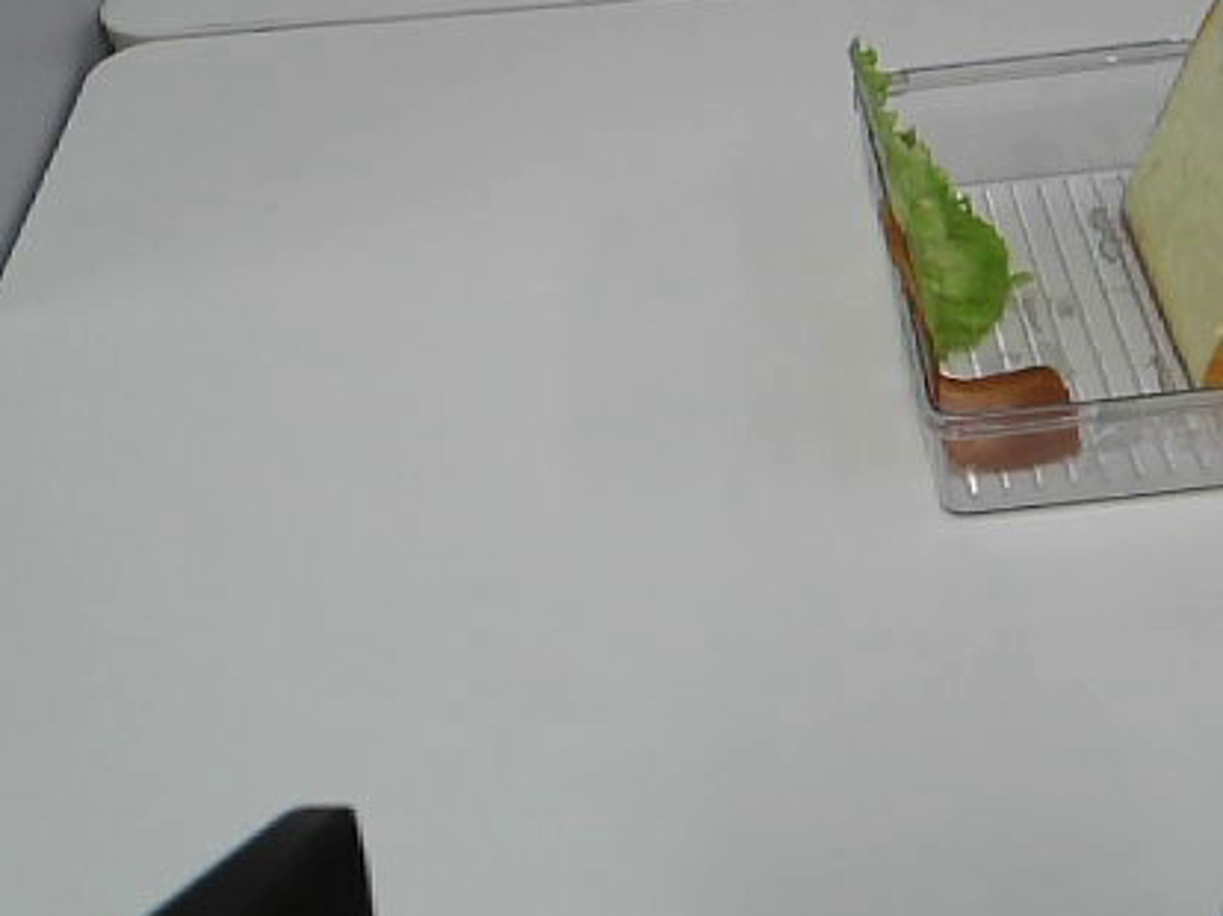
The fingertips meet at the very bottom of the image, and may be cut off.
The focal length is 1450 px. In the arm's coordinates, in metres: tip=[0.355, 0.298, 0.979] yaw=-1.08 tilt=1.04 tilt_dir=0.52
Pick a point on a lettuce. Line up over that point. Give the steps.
Lettuce: pixel (964, 279)
Going straight down, the gripper lands: below the image
Offset right in the image ~ 0.053 m
Offset up in the image ~ 0.338 m
Image right, in the arm's axes = (cos(yaw), sin(yaw)) = (cos(-1.08), sin(-1.08)) = (0.471, -0.882)
Image up, in the arm's axes = (-sin(yaw), cos(yaw)) = (0.882, 0.471)
Move = offset right * image right + offset up * image up = 0.053 * (0.471, -0.882) + 0.338 * (0.882, 0.471) = (0.323, 0.112) m
Goal = tip + move = (0.355, 0.298) + (0.323, 0.112) = (0.678, 0.410) m
Distance to move = sqrt(0.323**2 + 0.112**2) = 0.342 m
Lined up before moving (within 0.02 m)? 0.342 >= 0.02, so no
